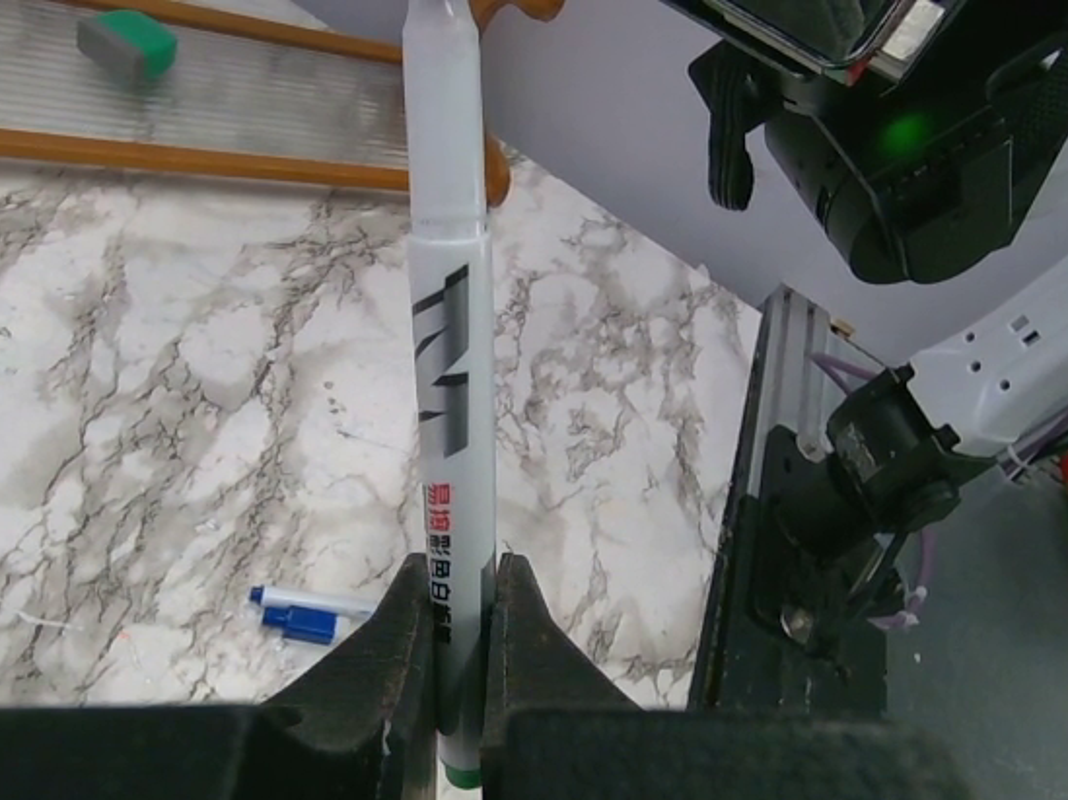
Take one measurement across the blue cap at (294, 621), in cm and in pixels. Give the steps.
True size ≈ 3.4 cm
Endpoints: (262, 615), (335, 630)
Apparent size = √((335 − 262)² + (630 − 615)²) = 75 px
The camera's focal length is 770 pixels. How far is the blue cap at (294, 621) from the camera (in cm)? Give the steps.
Depth = focal length × true size ÷ apparent size = 770 × 3.4 ÷ 75 = 34.9 cm
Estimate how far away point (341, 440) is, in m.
0.435
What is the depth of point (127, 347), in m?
0.408
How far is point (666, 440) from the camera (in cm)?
56.3
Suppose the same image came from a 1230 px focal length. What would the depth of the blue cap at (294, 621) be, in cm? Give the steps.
Depth = focal length × true size ÷ apparent size = 1230 × 3.4 ÷ 75 = 55.8 cm
